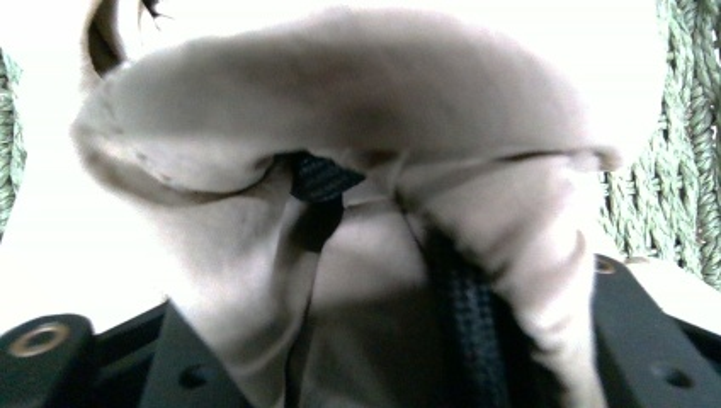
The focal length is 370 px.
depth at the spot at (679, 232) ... 14 centimeters
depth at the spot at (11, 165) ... 12 centimeters
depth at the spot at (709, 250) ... 14 centimeters
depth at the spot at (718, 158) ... 13 centimeters
